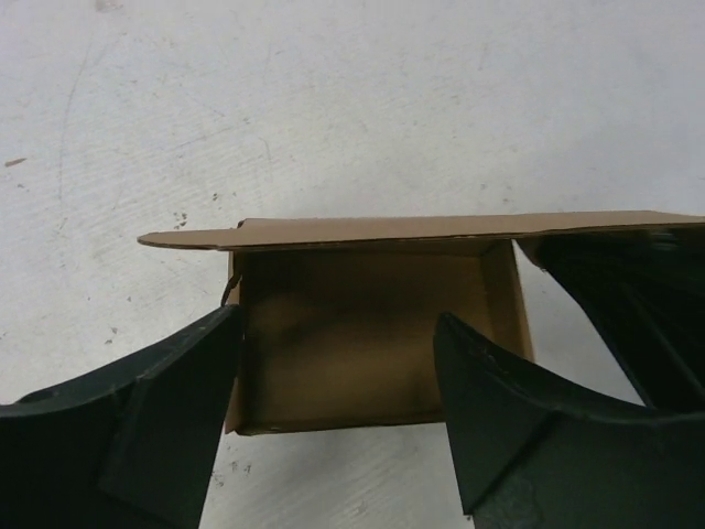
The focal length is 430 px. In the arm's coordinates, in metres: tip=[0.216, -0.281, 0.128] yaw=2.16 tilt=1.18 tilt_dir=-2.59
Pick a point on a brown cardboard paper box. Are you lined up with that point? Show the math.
Brown cardboard paper box: at (342, 297)
Spot straight below the gripper: (326, 342)
Offset right in the picture ≈ 0.007 m
Offset up in the picture ≈ 0.023 m
Picture right, in the arm's axes = (cos(yaw), sin(yaw)) = (cos(2.16), sin(2.16)) = (-0.556, 0.831)
Picture up, in the arm's axes = (-sin(yaw), cos(yaw)) = (-0.831, -0.556)
Move = offset right · picture right + offset up · picture up = 0.007 · (-0.556, 0.831) + 0.023 · (-0.831, -0.556) = (-0.023, -0.007) m
Target = tip + move = (0.216, -0.281) + (-0.023, -0.007) = (0.193, -0.288) m
Length of the move = √((-0.023)² + (-0.007)²) = 0.024 m
Lined up (within 0.02 m)? 0.024 ≥ 0.02, so no
